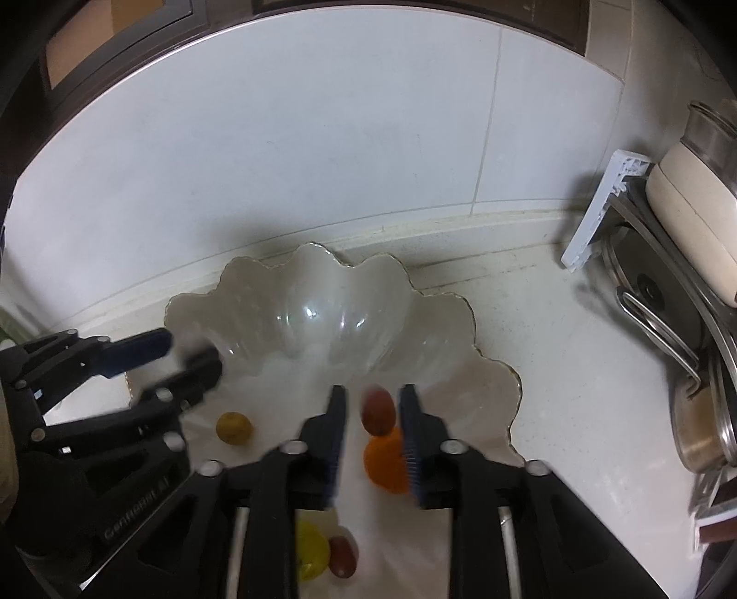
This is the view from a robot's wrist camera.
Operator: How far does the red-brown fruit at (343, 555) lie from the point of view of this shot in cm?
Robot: About 13 cm from the camera.
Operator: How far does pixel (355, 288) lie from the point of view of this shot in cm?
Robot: Approximately 22 cm.
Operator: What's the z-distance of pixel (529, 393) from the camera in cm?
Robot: Pixel (529, 393) sits about 21 cm away.
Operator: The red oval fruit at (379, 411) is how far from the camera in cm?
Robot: Depth: 11 cm.
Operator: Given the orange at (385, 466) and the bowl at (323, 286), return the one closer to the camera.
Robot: Looks like the orange.
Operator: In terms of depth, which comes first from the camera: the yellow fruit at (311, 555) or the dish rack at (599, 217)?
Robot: The yellow fruit is closer.
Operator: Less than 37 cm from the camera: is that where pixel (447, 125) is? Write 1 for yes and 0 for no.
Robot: 1
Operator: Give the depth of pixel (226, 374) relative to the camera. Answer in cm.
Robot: Around 22 cm.
